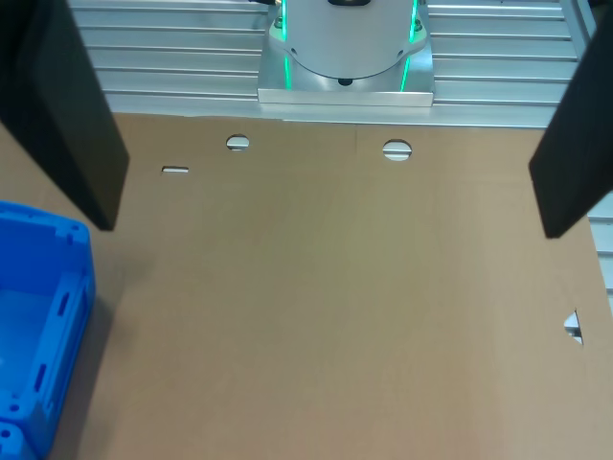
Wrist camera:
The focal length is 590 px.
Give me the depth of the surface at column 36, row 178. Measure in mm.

614 millimetres

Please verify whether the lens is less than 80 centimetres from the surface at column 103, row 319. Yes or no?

yes

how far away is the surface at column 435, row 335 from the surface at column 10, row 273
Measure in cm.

36.0 centimetres

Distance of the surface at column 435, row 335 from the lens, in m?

0.505 metres

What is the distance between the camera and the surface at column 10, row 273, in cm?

49.6 centimetres

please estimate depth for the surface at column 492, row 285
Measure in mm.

533 millimetres

